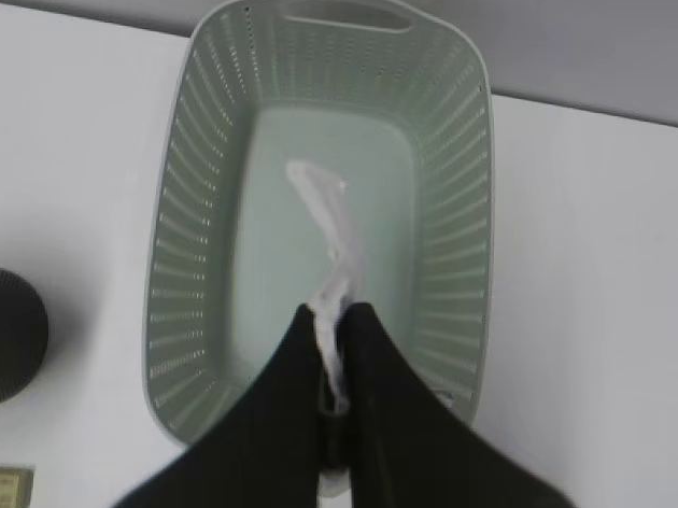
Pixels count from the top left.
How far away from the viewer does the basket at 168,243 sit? 9.9 in
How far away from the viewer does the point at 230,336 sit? 12.2 in
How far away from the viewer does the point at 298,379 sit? 3.4 in
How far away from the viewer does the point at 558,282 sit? 12.9 in
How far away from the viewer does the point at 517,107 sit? 13.5 in
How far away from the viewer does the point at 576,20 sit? 11.1 in
